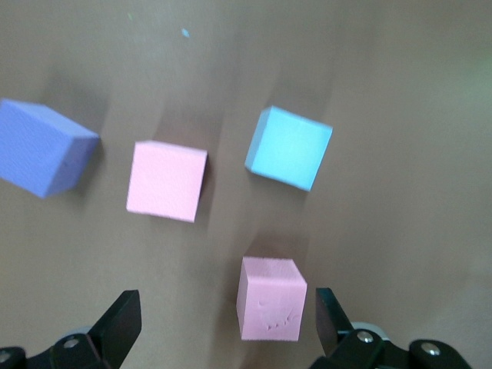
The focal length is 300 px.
Input: am I lined up on the pink matte foam cube at column 272, row 284 to within 3 cm
Answer yes or no.
Output: No.
Input: am I lined up on the light blue block at column 289, row 142 to within 4.3 cm
Answer yes or no.
Output: No.
Input: sideways + vertical offset from gripper axis to the pink block at column 166, row 177
Tell me briefly.
Output: Slide 5.8 cm to the left and 5.6 cm up.
Input: If the hand keeps moving straight where it points, how far until the fingertips are level with the pink block at column 166, row 177? Tell me briefly.
Output: 9.8 cm from the fingertips.
Input: How far does the arm still need to advance before the fingertips are even with the light blue block at column 289, row 142? Tell me briefly.
Output: About 11.0 cm, forward only.
Input: How far ahead of the fingertips is the pink matte foam cube at column 272, row 284, measured along the gripper's pointing direction? Tell me briefly.
Output: Close to 11.4 cm.
